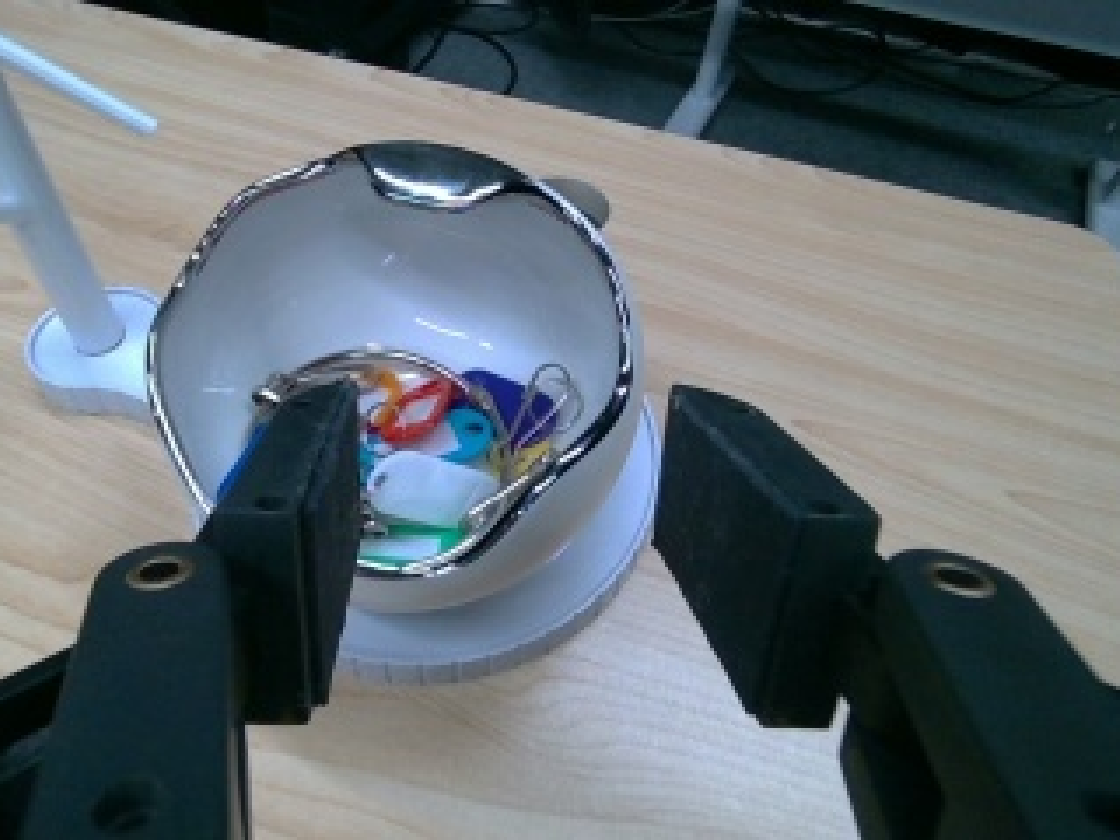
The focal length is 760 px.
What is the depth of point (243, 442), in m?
0.239
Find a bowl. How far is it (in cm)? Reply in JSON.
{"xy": [404, 264], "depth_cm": 25.4}
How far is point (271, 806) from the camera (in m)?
0.216
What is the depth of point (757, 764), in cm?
21.9
